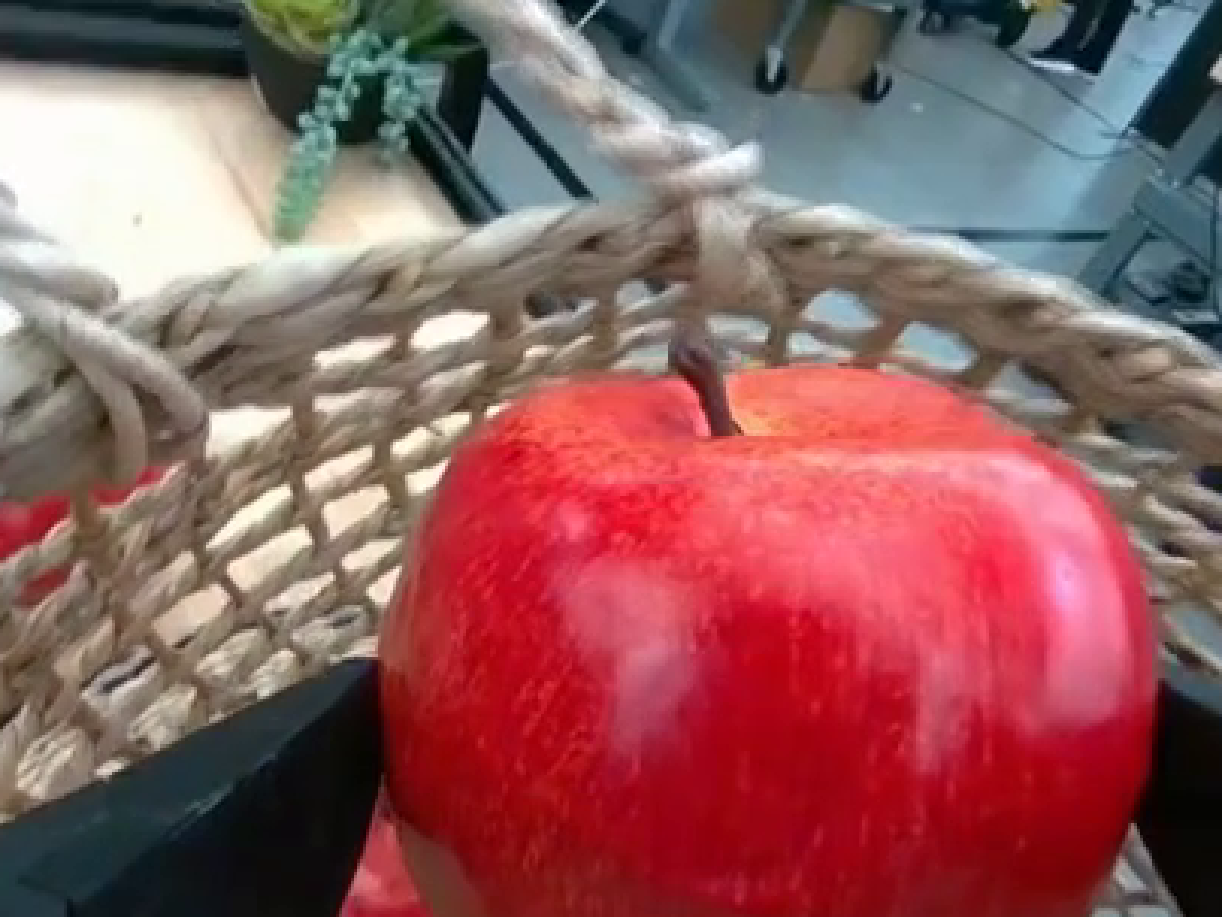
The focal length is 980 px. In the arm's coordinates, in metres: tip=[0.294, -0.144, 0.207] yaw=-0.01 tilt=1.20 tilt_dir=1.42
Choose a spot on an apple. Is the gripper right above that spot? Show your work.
Apple: at (766, 688)
Where the gripper would land: (743, 692)
Gap right in the picture ~ -0.011 m (measured in the arm's xy plane; from this camera angle, the point appears right of the landing spot)
Gap up in the picture ~ -0.021 m
Picture right, in the arm's axes = (cos(yaw), sin(yaw)) = (cos(-0.01), sin(-0.01)) = (1.000, -0.010)
Picture up, in the arm's axes = (-sin(yaw), cos(yaw)) = (0.010, 1.000)
Move = gap right * picture right + gap up * picture up = -0.011 * (1.000, -0.010) + (-0.021) * (0.010, 1.000) = (-0.011, -0.021) m
Goal = tip + move = (0.294, -0.144) + (-0.011, -0.021) = (0.283, -0.165) m
Length of the move = sqrt((-0.011)**2 + (-0.021)**2) = 0.024 m
Lined up (within 0.02 m)? 0.024 >= 0.02, so no
